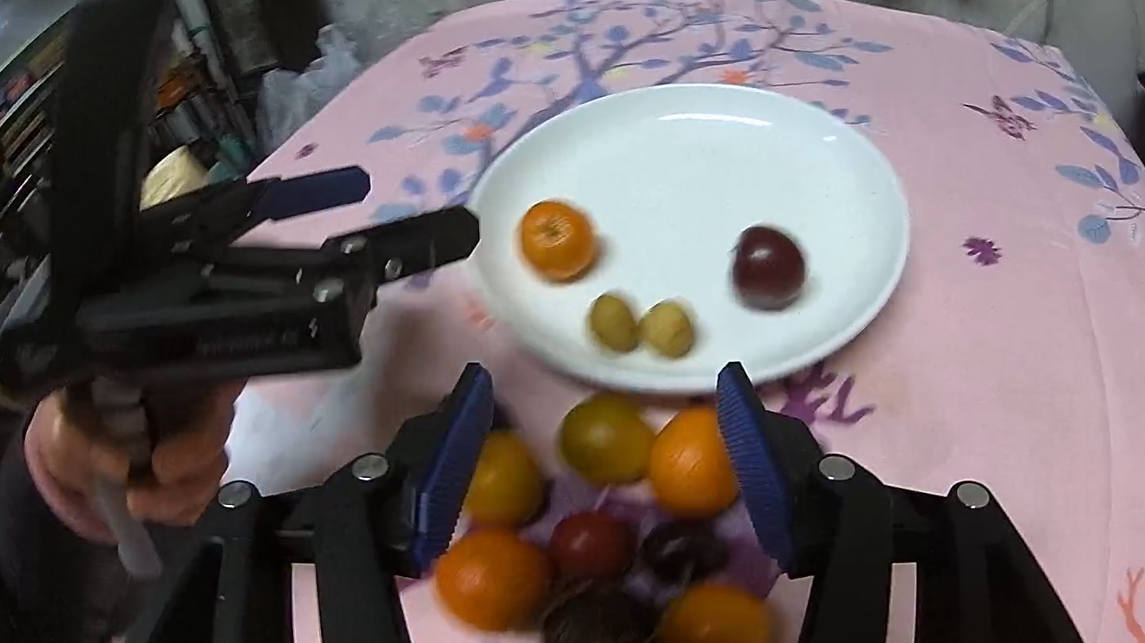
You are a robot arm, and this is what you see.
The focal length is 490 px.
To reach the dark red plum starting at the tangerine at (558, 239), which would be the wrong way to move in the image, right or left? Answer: left
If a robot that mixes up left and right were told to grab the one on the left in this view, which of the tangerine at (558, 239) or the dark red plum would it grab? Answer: the dark red plum
